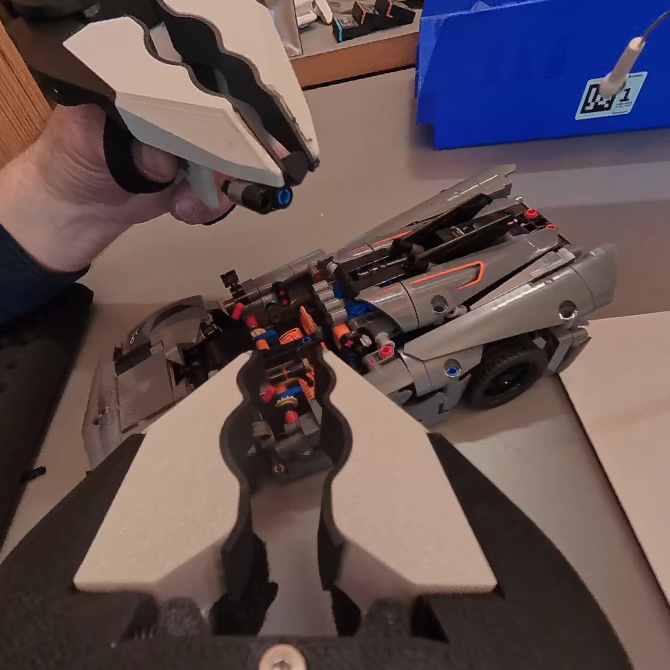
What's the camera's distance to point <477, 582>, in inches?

2.4 in

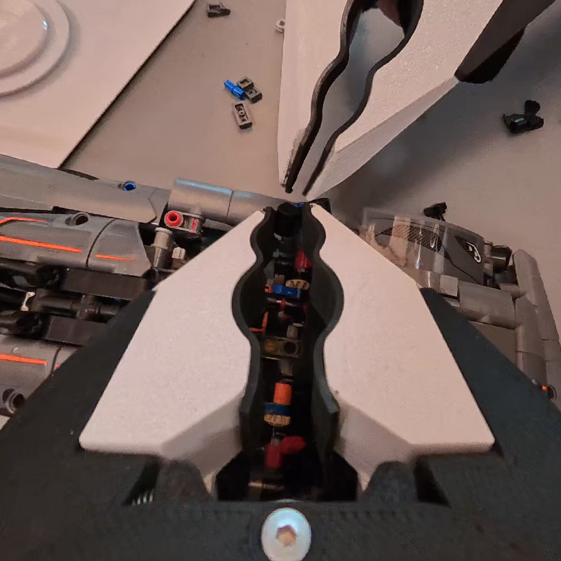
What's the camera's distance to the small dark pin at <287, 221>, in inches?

5.8 in

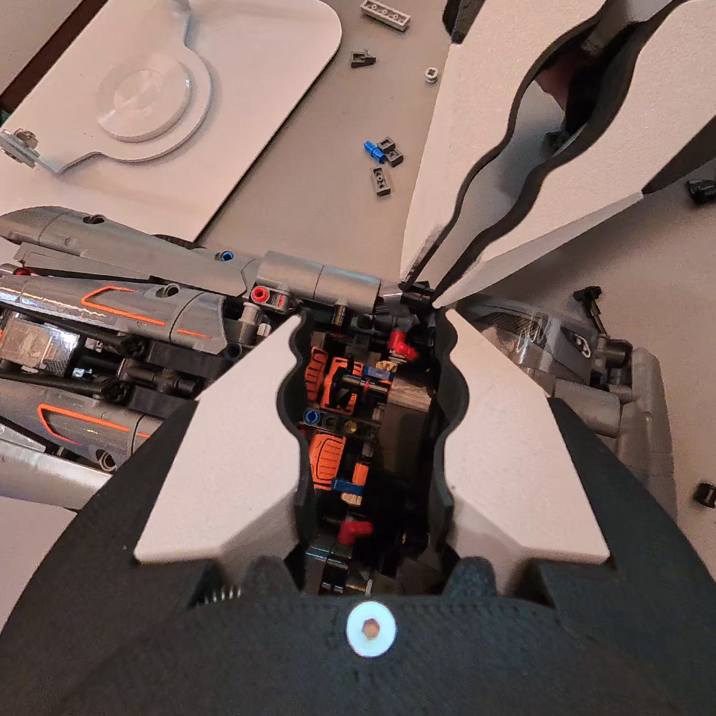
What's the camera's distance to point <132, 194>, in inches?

9.5 in

